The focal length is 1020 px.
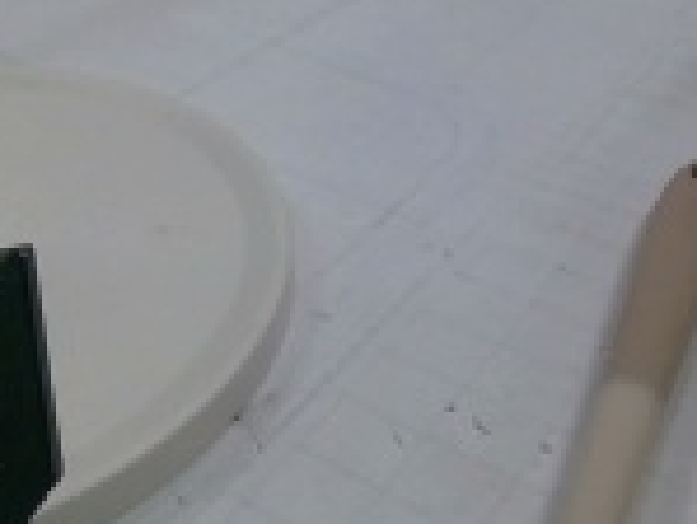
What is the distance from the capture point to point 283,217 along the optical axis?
29.3 cm

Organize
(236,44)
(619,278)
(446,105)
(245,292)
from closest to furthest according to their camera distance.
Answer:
1. (245,292)
2. (619,278)
3. (446,105)
4. (236,44)

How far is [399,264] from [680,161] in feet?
0.399

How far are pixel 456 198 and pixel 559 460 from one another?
11.2cm

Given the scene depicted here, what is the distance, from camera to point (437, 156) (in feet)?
1.136

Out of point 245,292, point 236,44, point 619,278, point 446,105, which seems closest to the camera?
point 245,292

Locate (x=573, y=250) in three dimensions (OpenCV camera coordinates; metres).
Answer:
(0.069, -0.004, 0.305)

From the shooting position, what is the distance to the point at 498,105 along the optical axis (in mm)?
380

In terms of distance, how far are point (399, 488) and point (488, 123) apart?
0.574 ft

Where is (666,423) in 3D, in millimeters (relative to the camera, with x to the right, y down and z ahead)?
(80, 40, 248)

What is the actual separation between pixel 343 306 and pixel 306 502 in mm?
69

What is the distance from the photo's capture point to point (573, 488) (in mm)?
230

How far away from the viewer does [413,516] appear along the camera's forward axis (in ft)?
0.731

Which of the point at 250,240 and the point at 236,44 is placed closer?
the point at 250,240

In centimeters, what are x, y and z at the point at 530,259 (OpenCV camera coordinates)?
(5.5, -0.1, 30.1)

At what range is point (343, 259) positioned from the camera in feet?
0.978

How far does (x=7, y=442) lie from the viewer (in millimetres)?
88

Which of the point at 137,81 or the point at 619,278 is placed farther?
the point at 137,81

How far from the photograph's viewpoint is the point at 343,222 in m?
0.313

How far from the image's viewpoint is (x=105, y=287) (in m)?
0.266

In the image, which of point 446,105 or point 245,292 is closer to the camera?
point 245,292

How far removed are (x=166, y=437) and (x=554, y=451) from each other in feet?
0.295

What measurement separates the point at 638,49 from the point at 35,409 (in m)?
0.378
